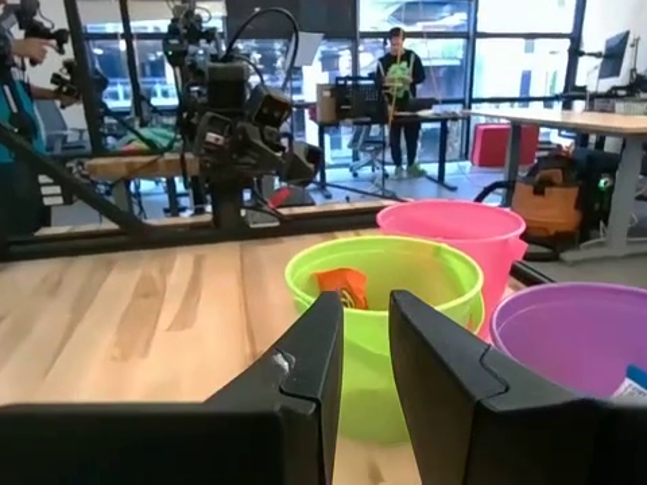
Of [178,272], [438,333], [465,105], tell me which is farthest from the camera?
[465,105]

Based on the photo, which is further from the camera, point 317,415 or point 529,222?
point 529,222

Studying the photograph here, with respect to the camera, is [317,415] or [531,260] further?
[531,260]

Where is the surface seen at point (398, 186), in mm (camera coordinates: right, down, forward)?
(808, -604, 4730)

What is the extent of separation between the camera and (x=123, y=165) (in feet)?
5.452

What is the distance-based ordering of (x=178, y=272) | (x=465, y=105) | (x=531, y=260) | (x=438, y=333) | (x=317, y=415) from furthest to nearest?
(x=465, y=105)
(x=531, y=260)
(x=178, y=272)
(x=438, y=333)
(x=317, y=415)

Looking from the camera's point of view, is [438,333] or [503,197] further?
[503,197]

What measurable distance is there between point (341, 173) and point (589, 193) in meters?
2.637

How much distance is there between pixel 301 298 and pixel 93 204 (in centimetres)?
52.9

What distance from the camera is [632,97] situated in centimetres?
341.3

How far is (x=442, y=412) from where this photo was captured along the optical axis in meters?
0.073

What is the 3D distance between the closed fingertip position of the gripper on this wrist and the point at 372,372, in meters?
0.183

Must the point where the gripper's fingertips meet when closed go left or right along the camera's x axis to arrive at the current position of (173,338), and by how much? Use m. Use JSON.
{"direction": "left", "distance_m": 0.169}

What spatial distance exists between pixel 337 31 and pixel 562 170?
2.697 m

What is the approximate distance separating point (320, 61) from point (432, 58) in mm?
1240

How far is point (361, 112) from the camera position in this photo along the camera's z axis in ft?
14.678

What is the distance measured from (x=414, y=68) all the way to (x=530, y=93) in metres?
1.457

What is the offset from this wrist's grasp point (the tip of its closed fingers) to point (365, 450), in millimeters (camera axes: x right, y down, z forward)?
(17, 130, 202)

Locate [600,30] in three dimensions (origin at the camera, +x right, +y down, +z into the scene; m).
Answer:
(2.909, -2.228, 4.493)

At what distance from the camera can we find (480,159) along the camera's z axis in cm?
513.5

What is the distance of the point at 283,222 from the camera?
2.539 ft

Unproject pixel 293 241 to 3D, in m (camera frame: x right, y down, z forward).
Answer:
(-0.051, -0.001, 0.746)

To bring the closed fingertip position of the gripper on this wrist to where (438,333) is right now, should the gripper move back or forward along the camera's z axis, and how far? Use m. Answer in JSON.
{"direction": "back", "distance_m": 0.028}

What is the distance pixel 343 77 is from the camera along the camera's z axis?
4455mm

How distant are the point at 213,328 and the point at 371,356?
257 millimetres

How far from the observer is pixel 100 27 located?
3628 millimetres

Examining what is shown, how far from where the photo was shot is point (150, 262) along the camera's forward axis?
2.217 ft
